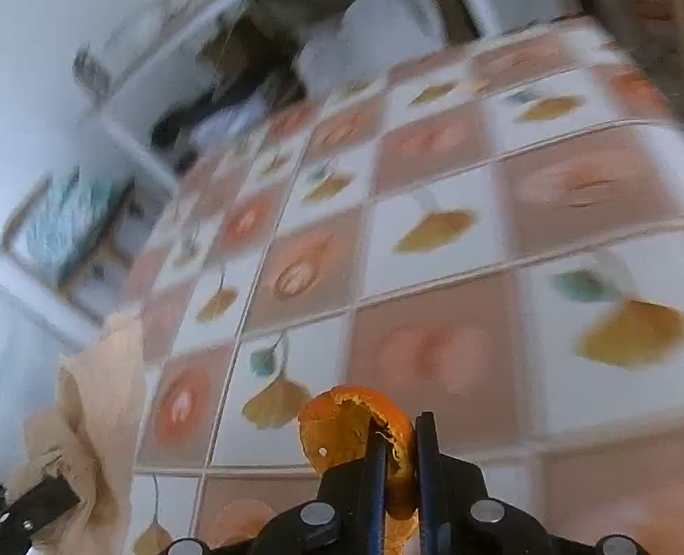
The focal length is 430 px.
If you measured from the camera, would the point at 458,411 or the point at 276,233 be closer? point at 458,411
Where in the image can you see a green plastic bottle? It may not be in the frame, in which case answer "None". None
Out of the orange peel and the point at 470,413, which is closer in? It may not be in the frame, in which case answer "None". orange peel
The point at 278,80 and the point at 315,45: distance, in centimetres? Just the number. 16.9
